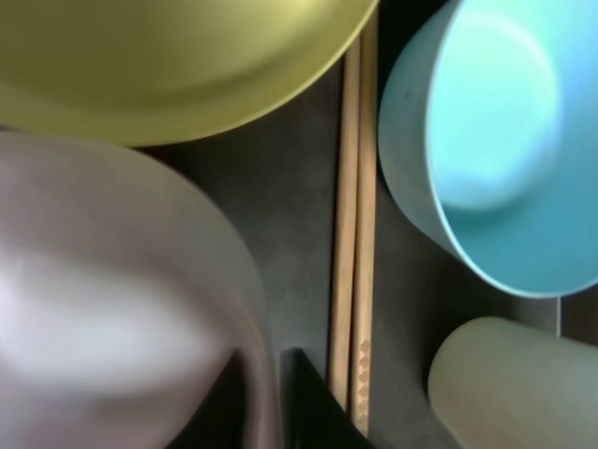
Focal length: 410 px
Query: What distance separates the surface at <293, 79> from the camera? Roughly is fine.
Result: about 5 in
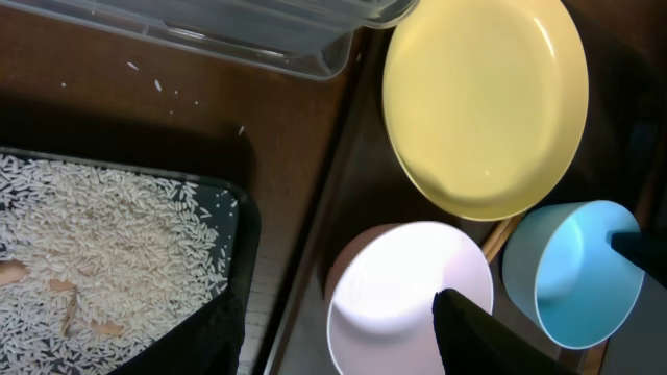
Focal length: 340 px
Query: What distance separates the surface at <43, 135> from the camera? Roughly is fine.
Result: about 7 in
